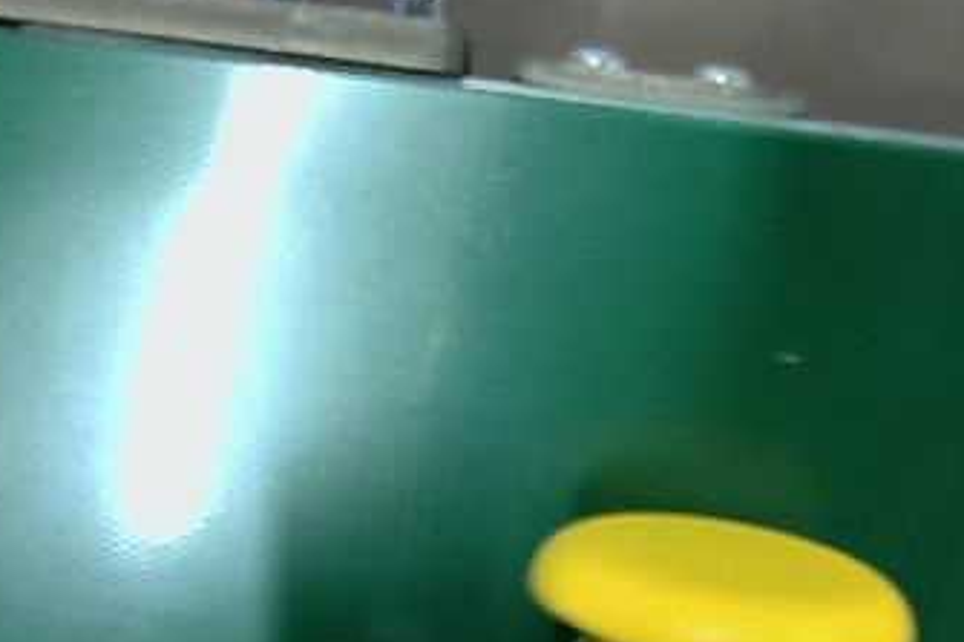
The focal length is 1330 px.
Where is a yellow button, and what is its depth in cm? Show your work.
Position in the image: (674, 585)
Opposite edges: (535, 558), (913, 634)
Apparent size = sqrt((913 - 535)**2 + (634 - 558)**2) = 386 px
Physical size ~ 4.1 cm
Distance = focal length * physical size / apparent size = 1330 * 4.1 / 386 = 14.1 cm
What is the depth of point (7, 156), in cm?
14.9
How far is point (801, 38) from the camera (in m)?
0.216
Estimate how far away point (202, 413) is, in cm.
15.6
